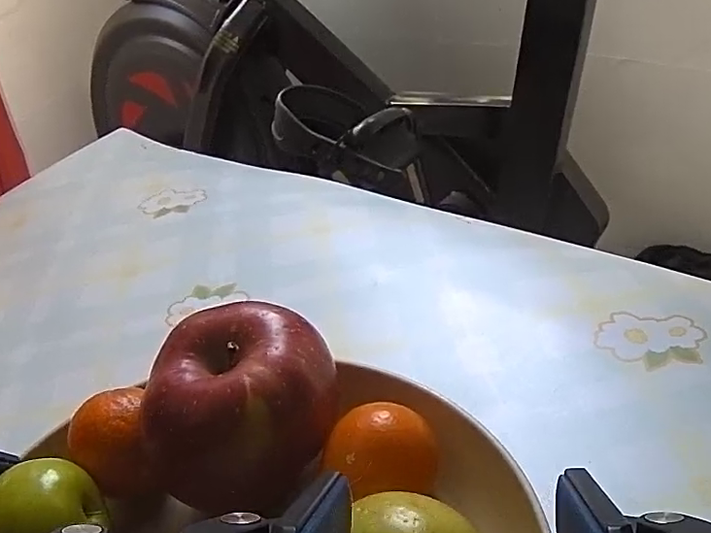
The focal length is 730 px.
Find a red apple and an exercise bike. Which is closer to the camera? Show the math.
Red apple: pixel (241, 388), depth ≈ 19.7 cm
Exercise bike: pixel (208, 59), depth ≈ 83.5 cm
Comparison: 19.7 < 83.5
Closer to the camera: red apple
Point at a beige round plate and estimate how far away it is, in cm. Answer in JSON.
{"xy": [484, 484], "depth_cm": 21.3}
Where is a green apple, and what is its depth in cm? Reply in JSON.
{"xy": [36, 497], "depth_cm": 18.4}
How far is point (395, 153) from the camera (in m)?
0.643
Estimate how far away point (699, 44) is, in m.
0.844
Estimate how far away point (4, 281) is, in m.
0.381
